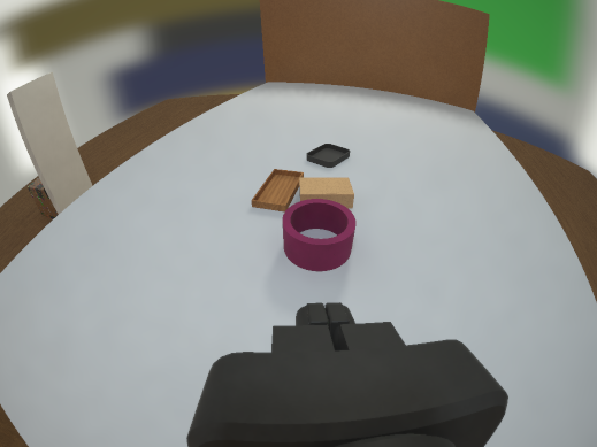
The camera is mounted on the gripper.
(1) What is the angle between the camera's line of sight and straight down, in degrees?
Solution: Roughly 51°
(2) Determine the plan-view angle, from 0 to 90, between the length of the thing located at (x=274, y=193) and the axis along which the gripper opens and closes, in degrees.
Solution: Roughly 72°
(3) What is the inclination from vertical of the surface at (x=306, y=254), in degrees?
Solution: Roughly 0°
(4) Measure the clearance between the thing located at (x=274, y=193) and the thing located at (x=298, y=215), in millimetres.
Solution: Roughly 45 millimeters
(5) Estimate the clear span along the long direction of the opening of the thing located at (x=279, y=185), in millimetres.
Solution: Roughly 112 millimeters
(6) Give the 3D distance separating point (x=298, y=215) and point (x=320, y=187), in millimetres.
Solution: Roughly 91 millimeters
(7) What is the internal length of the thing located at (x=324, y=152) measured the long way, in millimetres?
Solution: Roughly 86 millimeters
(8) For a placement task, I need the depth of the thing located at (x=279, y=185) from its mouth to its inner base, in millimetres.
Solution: Roughly 11 millimeters
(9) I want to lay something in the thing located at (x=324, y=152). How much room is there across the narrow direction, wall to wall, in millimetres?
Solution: Roughly 66 millimeters
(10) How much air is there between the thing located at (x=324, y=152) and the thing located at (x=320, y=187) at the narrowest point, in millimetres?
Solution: Roughly 92 millimeters
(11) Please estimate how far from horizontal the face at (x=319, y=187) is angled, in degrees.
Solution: Roughly 1°
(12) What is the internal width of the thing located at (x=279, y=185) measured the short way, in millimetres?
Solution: Roughly 55 millimeters
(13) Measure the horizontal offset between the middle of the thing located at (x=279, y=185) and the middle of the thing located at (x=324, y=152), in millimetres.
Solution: Roughly 179 millimeters
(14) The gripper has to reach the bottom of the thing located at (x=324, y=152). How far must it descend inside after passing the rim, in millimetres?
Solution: Roughly 12 millimeters
